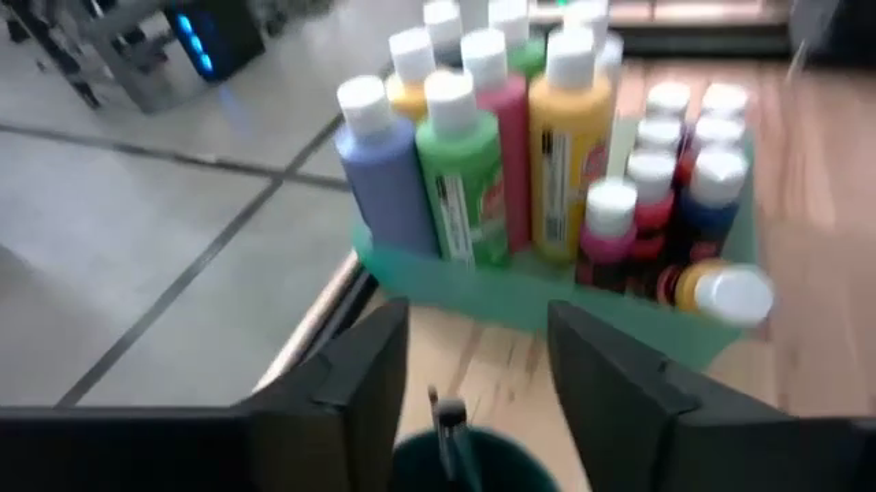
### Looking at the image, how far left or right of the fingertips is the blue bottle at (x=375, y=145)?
left 4.8cm

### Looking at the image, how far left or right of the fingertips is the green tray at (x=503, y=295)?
right 3.0cm

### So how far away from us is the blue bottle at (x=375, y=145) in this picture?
25.5cm

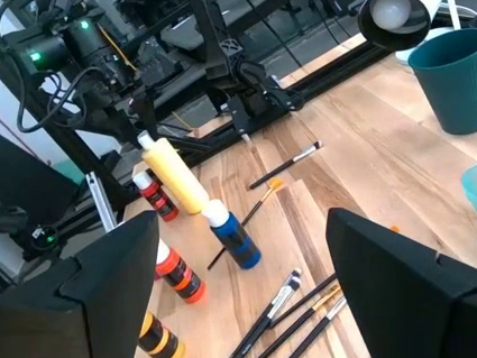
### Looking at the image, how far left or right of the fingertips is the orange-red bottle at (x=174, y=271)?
left 6.0cm

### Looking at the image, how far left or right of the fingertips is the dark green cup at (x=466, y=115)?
right 28.6cm

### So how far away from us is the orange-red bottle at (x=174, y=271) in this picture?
44.5cm

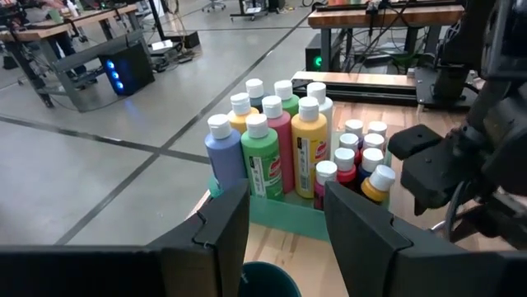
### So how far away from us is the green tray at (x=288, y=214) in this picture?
36.0cm

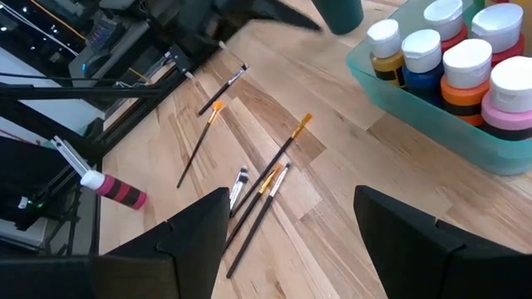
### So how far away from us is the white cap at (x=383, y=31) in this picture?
23.6cm

